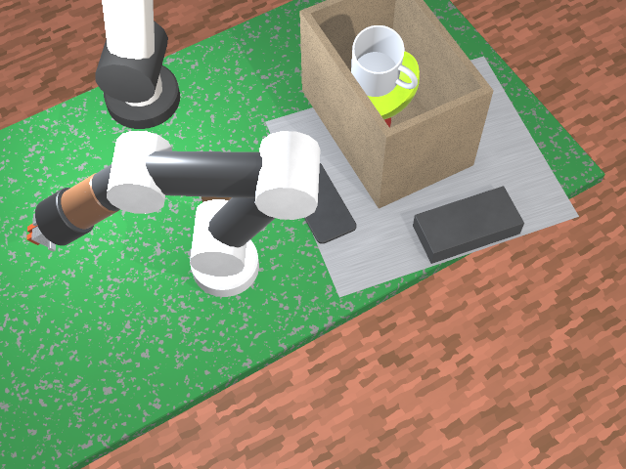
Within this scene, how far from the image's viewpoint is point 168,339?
4.909ft

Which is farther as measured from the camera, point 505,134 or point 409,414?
point 409,414

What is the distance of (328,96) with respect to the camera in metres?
1.610

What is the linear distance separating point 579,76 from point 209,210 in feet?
5.161

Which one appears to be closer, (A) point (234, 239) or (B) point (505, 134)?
(A) point (234, 239)

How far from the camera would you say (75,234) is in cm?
143.5

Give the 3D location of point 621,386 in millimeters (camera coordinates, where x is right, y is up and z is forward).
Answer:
(742, -366, 2174)

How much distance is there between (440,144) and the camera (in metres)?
1.529

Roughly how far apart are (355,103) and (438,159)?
19.1 centimetres

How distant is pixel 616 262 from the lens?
2.338m

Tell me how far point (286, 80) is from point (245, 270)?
43.7 cm

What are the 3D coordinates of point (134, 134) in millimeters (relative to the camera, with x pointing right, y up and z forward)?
(-270, 152, 1369)

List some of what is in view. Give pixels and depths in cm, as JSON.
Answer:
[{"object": "box", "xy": [468, 224], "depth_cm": 155.2}]

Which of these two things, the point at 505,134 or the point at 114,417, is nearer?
the point at 114,417

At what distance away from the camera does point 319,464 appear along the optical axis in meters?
2.088

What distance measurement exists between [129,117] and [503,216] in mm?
704

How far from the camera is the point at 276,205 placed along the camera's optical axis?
1.277 meters

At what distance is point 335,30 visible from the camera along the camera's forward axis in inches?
63.91
